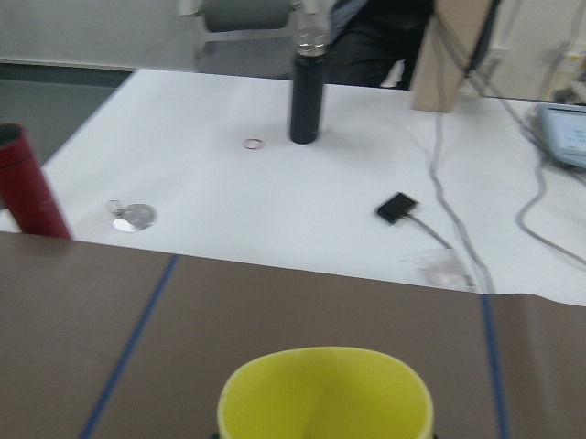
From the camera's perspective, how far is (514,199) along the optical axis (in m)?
0.70

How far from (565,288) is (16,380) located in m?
0.67

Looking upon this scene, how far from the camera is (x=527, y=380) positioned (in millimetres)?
462

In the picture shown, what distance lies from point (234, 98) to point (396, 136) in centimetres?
33.3

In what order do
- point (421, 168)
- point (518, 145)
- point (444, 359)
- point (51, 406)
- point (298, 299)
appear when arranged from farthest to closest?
point (518, 145) > point (421, 168) > point (298, 299) > point (444, 359) > point (51, 406)

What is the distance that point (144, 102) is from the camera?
84.7 cm

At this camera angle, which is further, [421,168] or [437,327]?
[421,168]

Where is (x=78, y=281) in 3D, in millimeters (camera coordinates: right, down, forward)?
(-262, 73, 518)

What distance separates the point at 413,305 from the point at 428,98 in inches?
19.82

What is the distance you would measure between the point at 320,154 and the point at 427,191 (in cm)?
19.4

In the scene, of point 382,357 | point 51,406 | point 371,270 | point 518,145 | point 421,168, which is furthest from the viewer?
point 518,145

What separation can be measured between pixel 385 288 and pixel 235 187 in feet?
0.95

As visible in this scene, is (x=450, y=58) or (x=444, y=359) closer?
(x=444, y=359)

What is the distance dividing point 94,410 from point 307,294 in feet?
0.84

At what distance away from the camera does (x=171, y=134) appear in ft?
2.55

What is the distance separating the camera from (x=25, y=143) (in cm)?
50.4

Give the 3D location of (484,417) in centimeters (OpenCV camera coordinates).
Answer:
(19.6, 20.1, 43.3)

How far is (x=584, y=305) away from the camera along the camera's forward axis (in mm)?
548

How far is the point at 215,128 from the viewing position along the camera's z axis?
0.80m

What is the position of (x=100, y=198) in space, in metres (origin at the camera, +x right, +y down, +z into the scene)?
(-0.295, -0.036, 0.650)

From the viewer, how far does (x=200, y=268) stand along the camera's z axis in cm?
54.2

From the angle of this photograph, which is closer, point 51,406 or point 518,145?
point 51,406

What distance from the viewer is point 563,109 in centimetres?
85.3
